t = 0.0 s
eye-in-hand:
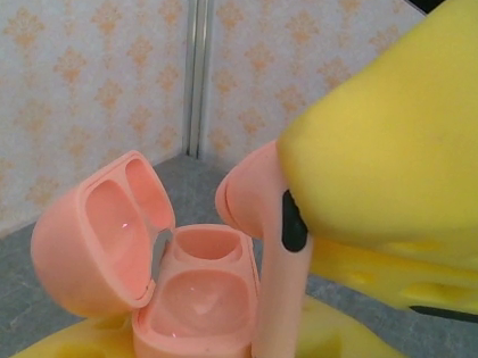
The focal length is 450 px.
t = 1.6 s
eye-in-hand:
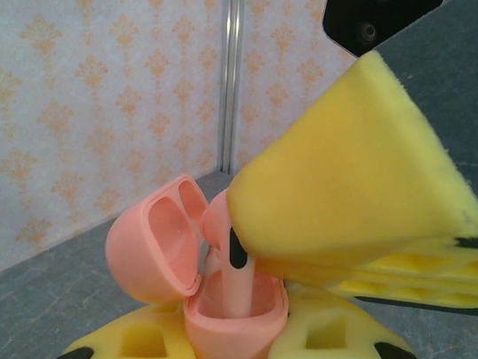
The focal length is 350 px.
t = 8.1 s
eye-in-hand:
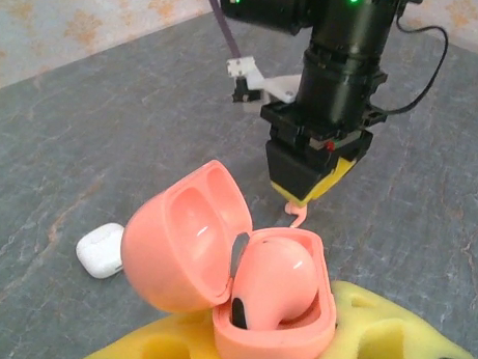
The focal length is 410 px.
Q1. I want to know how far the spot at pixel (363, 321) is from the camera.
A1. Roughly 0.071 m from the viewpoint.

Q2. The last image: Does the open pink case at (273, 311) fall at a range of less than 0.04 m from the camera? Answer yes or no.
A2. no

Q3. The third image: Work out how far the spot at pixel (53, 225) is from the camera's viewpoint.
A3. It's about 0.403 m away.

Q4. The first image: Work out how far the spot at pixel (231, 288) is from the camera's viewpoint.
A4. Roughly 0.079 m.

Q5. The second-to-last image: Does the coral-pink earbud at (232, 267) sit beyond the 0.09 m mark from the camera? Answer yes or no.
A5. no

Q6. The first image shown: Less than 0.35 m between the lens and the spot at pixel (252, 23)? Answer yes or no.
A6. no

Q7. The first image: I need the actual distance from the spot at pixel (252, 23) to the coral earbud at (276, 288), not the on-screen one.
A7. Approximately 0.770 m.

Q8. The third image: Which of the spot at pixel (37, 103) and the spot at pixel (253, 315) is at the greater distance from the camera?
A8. Looks like the spot at pixel (37, 103).

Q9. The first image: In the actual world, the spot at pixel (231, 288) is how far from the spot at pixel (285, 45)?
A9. They're about 0.726 m apart.

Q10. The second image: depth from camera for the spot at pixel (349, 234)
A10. About 0.054 m from the camera.

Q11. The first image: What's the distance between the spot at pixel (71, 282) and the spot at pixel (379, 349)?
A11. Looks like 0.046 m.

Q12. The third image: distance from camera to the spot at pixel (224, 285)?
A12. 0.072 m, roughly.

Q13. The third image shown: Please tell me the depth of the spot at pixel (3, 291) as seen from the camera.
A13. The camera is 0.355 m from the spot at pixel (3, 291).

